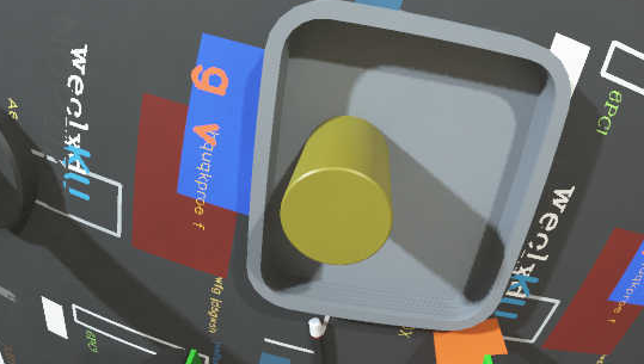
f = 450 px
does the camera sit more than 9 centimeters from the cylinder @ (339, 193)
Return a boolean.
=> true
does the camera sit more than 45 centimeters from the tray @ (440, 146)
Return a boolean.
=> false
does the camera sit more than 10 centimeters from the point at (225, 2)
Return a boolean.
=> true
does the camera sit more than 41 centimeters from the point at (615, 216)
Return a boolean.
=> false
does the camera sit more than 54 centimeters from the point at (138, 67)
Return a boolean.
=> false
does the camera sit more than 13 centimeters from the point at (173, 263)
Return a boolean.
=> true
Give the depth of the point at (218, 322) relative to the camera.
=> 29.6 centimeters
